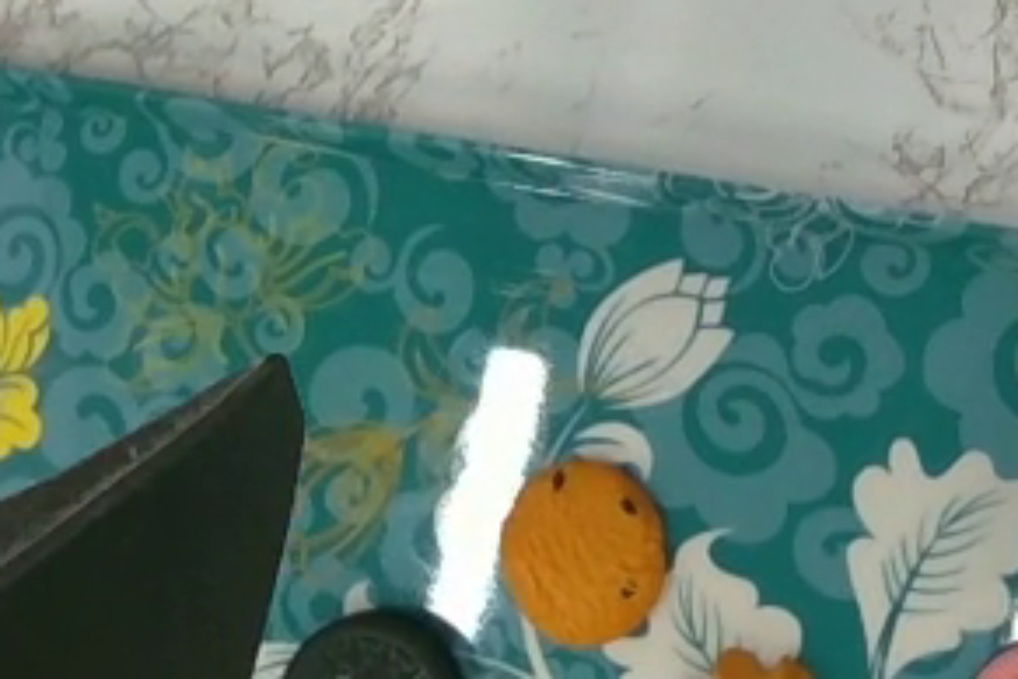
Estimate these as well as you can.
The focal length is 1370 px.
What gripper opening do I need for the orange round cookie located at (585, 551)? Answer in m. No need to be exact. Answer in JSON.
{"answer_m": 0.04}

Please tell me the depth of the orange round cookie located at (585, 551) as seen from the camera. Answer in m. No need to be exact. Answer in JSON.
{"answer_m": 0.33}

